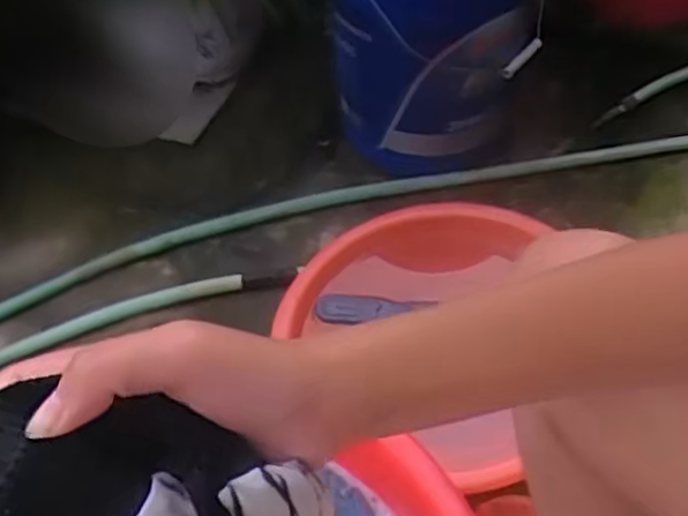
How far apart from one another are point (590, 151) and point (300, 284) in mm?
488

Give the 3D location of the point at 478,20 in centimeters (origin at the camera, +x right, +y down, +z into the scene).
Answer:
(15.6, -27.4, 85.5)

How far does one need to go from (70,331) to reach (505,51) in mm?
651

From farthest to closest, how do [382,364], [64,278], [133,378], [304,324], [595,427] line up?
[64,278]
[304,324]
[595,427]
[382,364]
[133,378]

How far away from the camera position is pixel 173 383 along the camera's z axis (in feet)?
0.83

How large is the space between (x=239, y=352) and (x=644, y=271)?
172 mm

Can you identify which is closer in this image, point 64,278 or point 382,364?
point 382,364

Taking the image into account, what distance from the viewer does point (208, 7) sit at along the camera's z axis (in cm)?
110.9

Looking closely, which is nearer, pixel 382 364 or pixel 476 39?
pixel 382 364

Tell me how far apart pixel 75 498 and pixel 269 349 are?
0.246 ft

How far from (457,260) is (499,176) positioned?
22.4 centimetres

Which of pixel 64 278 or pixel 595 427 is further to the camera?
pixel 64 278

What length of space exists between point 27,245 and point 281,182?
370 millimetres

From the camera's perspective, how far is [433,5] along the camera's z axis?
843 mm

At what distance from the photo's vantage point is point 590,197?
1.04 meters

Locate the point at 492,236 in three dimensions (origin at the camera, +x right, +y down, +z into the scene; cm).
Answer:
(17.7, -2.6, 88.6)

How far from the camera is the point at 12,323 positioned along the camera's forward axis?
1057 millimetres

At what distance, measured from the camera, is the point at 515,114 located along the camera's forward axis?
102.3 cm

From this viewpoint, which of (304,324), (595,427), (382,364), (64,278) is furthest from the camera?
(64,278)

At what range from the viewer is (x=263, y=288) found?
40.07 inches

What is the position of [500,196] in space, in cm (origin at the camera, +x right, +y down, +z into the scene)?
(22.1, -8.6, 104.6)

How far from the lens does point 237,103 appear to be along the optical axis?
124.9 cm

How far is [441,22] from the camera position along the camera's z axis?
2.807 ft
